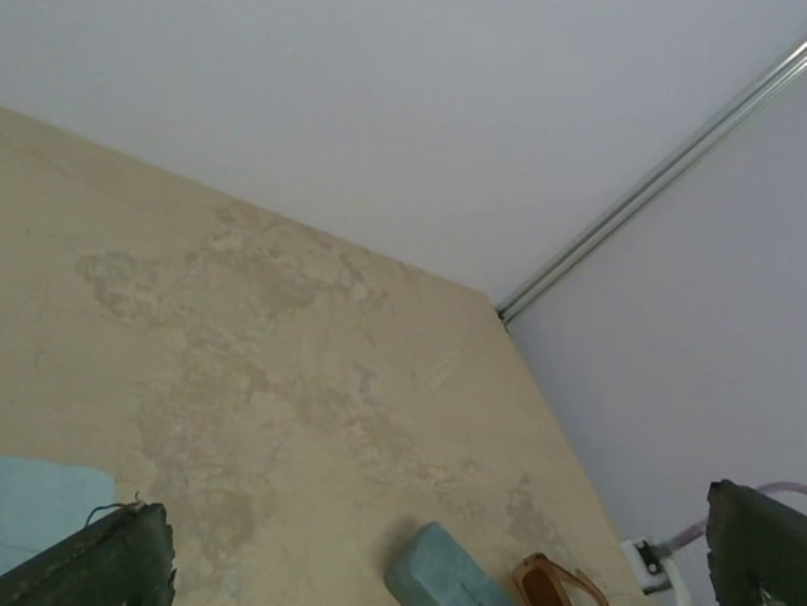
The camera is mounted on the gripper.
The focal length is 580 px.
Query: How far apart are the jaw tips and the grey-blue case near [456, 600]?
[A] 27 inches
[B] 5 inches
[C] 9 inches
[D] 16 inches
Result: D
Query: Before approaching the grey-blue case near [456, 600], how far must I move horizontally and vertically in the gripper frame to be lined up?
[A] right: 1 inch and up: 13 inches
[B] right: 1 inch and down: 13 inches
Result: B
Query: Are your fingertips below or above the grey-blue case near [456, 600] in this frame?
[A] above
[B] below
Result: A
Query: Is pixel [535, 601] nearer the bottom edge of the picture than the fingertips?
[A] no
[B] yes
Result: B
